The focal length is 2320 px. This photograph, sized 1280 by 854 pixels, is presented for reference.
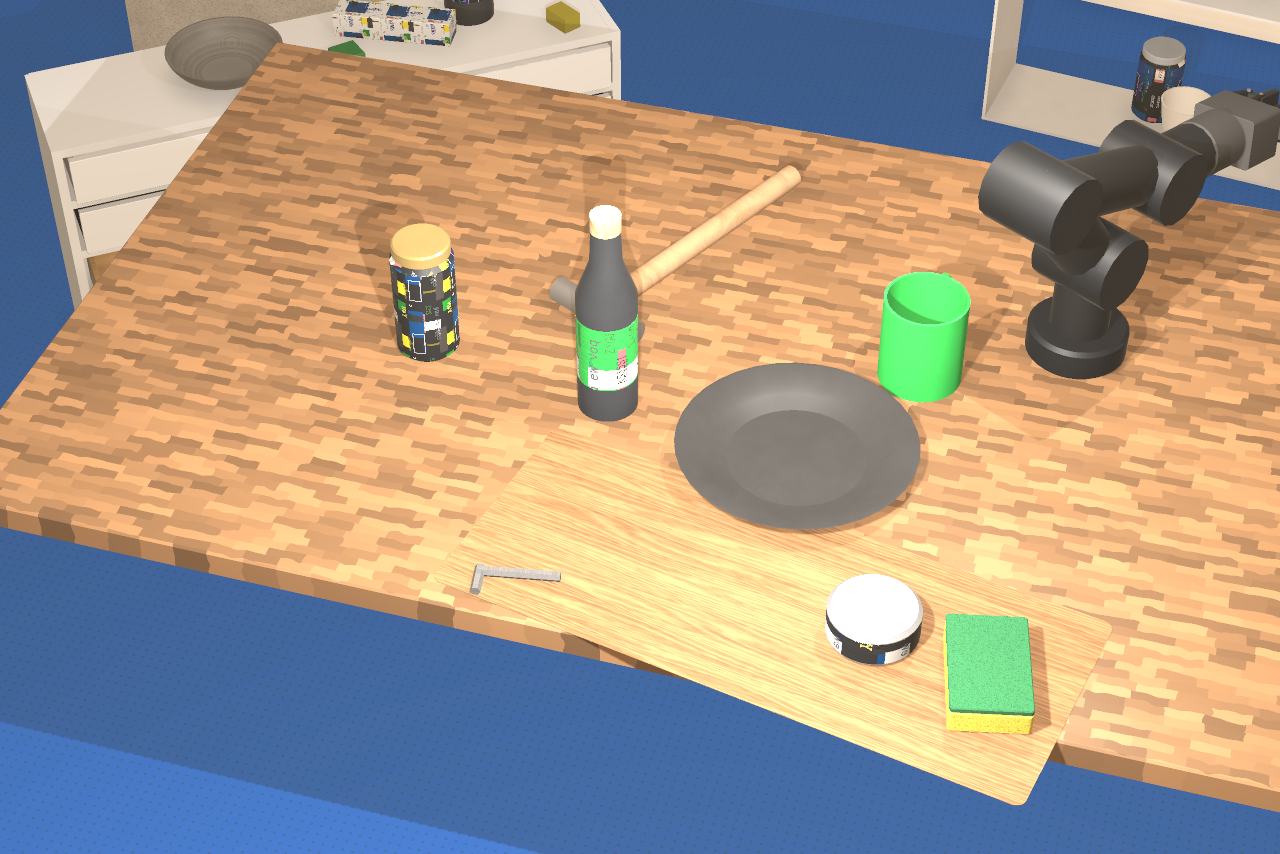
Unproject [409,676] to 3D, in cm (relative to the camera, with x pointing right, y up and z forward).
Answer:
(-31.6, -34.3, 319.0)

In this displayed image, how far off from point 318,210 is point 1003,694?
98.2cm

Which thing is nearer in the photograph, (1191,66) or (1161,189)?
(1161,189)

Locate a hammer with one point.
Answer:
(694, 239)

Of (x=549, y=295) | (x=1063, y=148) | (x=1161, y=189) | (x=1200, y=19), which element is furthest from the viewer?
(x=1200, y=19)

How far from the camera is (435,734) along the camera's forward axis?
10.216ft

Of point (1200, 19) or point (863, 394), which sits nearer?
point (863, 394)

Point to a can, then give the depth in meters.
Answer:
(873, 619), 2.038 meters

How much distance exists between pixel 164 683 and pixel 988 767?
1546mm

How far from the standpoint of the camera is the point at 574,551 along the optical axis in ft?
7.054

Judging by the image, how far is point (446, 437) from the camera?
2267 mm

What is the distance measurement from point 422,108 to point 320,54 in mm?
172

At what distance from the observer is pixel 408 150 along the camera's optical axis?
103.20 inches

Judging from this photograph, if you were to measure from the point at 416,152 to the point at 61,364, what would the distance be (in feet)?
1.621

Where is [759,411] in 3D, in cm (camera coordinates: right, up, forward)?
(11.7, 1.5, 228.5)

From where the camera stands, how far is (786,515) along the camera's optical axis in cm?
216.8

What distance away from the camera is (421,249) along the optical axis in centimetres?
226.8

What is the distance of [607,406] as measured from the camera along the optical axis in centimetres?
227.0

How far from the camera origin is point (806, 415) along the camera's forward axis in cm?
228.3
